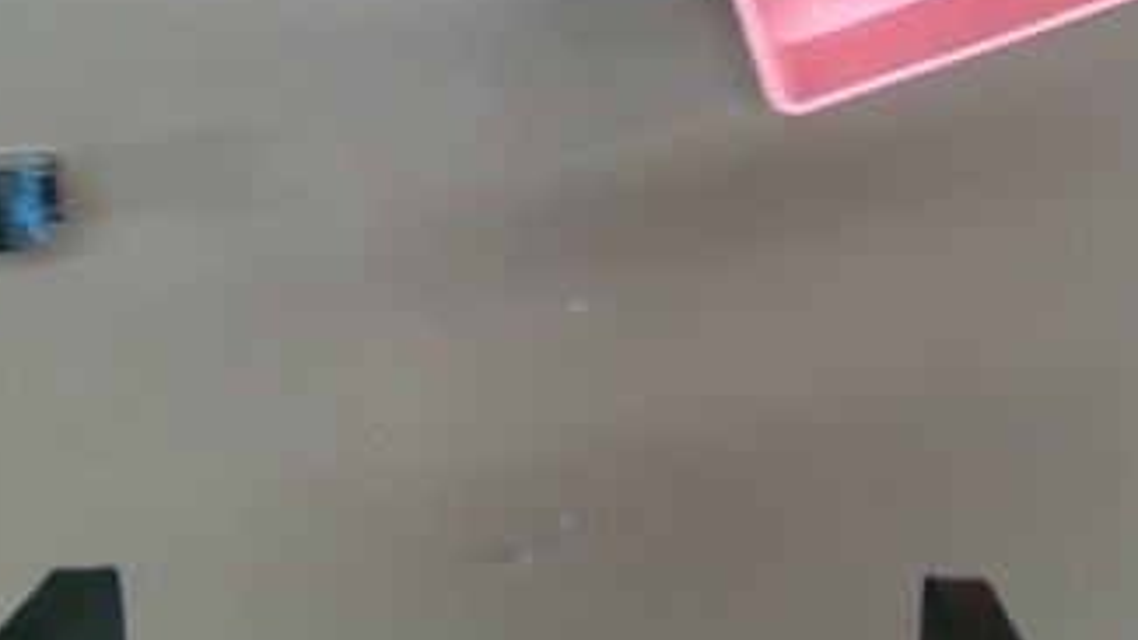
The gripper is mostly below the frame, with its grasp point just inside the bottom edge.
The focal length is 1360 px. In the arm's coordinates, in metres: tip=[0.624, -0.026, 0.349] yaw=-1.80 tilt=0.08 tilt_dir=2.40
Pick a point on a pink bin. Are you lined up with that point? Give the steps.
Pink bin: pixel (968, 29)
Where the gripper would land: (623, 106)
Gap right in the picture: about 0.115 m
Gap up in the picture: about 0.034 m
Picture right, in the arm's axes = (cos(yaw), sin(yaw)) = (cos(-1.80), sin(-1.80)) = (-0.227, -0.974)
Picture up, in the arm's axes = (-sin(yaw), cos(yaw)) = (0.974, -0.227)
Move = gap right * picture right + gap up * picture up = 0.115 * (-0.227, -0.974) + 0.034 * (0.974, -0.227) = (0.007, -0.120) m
Target = tip + move = (0.624, -0.026) + (0.007, -0.120) = (0.631, -0.146) m
Length of the move = sqrt(0.007^2 + (-0.120)^2) = 0.120 m
Lined up (within 0.02 m)? 0.120 >= 0.02, so no
